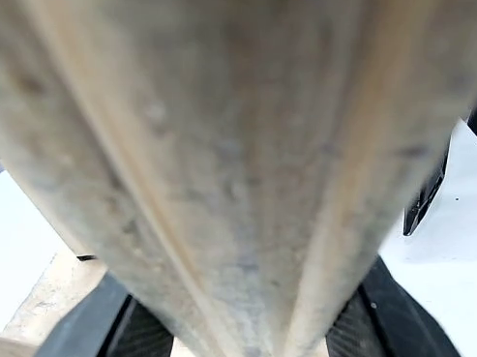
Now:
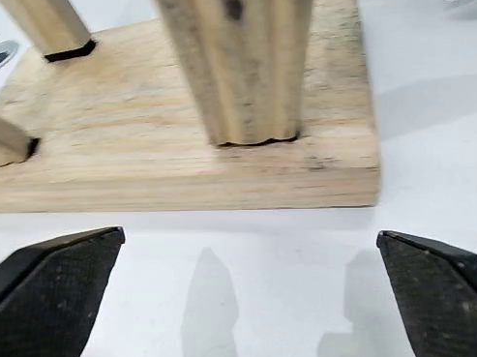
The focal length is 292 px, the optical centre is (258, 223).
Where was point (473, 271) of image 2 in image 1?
on the gripper
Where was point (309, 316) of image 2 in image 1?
out of view
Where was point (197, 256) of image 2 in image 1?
out of view
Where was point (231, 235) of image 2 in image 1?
out of view
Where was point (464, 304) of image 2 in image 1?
on the gripper
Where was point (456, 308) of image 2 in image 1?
on the gripper
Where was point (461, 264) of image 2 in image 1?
on the gripper
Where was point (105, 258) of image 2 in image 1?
on the gripper
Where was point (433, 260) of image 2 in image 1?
on the gripper
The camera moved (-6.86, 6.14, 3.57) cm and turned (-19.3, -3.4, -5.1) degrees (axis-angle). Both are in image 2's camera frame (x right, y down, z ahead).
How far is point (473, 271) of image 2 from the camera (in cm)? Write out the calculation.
In image 1: it moves with the camera, so can't triangulate
Depth ≈ 6.1 cm
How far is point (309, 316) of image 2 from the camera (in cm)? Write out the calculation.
In image 1: out of view, so can't triangulate
Depth ≈ 11.4 cm
